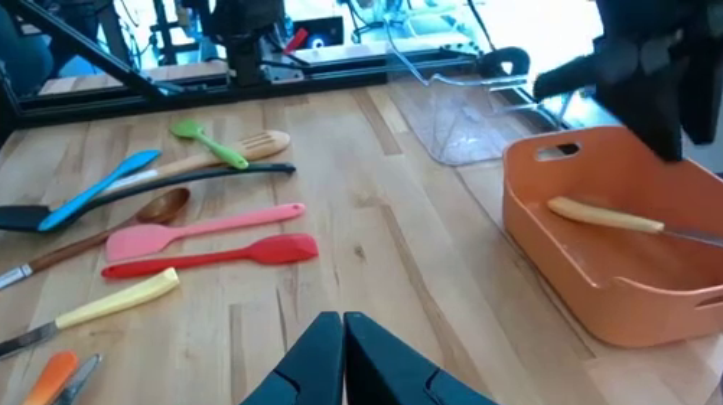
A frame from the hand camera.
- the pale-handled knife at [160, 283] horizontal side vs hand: Left
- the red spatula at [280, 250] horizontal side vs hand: Left
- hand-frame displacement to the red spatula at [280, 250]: Left: 0.04 m, down: 0.10 m, forward: 0.34 m
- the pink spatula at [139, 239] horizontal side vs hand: Left
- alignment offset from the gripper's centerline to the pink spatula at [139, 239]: Left: 0.18 m, down: 0.10 m
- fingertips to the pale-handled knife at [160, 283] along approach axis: 0.29 m
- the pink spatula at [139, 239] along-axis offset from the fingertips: 0.36 m
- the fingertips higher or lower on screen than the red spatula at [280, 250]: Lower
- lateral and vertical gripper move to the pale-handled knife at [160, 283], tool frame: Left: 0.14 m, down: 0.12 m
